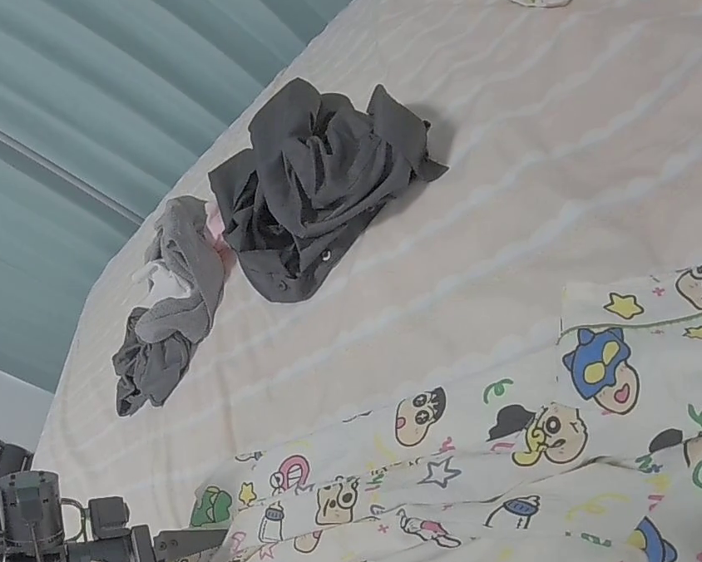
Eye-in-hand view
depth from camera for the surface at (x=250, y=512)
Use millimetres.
It's about 315 millimetres away.
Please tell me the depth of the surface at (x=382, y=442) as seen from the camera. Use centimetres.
Its depth is about 31.3 centimetres.
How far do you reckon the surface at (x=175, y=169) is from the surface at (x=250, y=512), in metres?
I get 1.551 metres.
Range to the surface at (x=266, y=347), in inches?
The surface at (x=266, y=347) sits about 19.7 inches away.
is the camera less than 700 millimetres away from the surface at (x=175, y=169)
No.
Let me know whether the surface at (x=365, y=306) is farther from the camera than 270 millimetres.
Yes.
